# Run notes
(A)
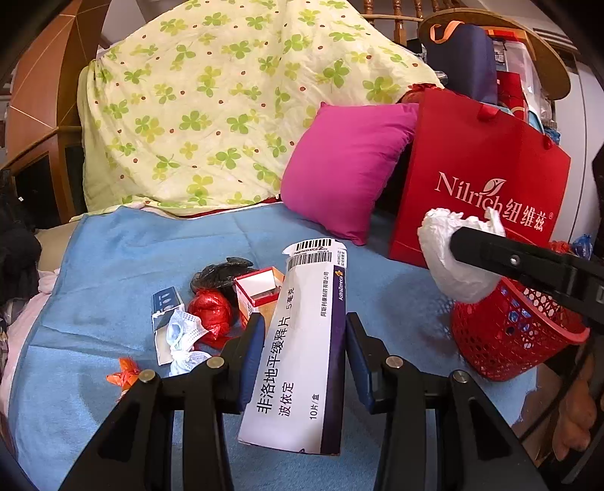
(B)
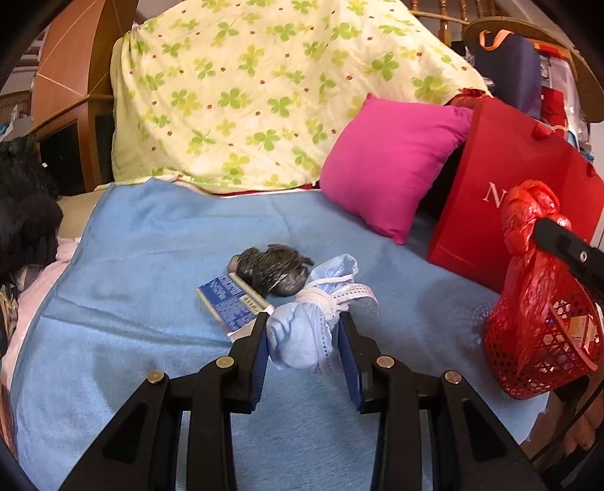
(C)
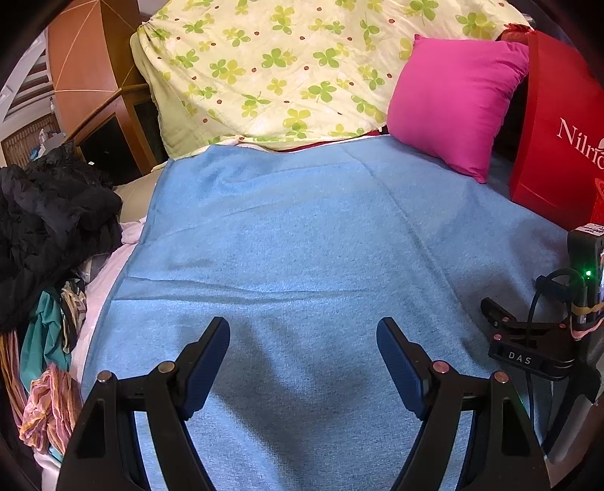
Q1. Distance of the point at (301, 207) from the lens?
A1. 37.1cm.

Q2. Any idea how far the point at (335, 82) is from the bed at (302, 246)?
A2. 74.2cm.

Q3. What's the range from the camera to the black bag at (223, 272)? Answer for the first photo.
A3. 29.0cm.

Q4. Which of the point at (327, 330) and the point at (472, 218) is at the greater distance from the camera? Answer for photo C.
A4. The point at (472, 218).

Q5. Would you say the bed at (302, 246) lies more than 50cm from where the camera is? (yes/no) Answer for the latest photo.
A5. No.

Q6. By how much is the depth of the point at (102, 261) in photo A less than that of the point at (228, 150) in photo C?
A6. 13.0cm.

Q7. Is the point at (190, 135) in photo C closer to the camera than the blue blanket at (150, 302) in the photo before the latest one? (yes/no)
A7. No.

